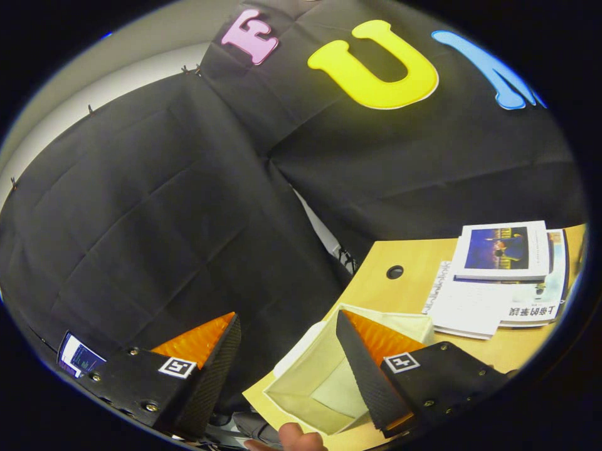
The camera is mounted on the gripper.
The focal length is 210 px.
26in — is the storage box seen at (319,382) closer than that to the camera? -> yes
Between point (365,162) and point (224,188), which is nearer the lens? -> point (365,162)
For this image, is the camera closer to point (291,368) or not, when compared with point (127,298)? -> yes
Going by depth from the camera, is the wooden desk seen at (413,263) the nearer one relative to point (199,183)? -> yes
Work out how far the storage box seen at (319,382) is from the wooden desk seen at (413,263). Give it in inches. -> 18.3in
Give me the direct distance from point (365,162) to point (127,298). Give it in inches. -> 40.8in
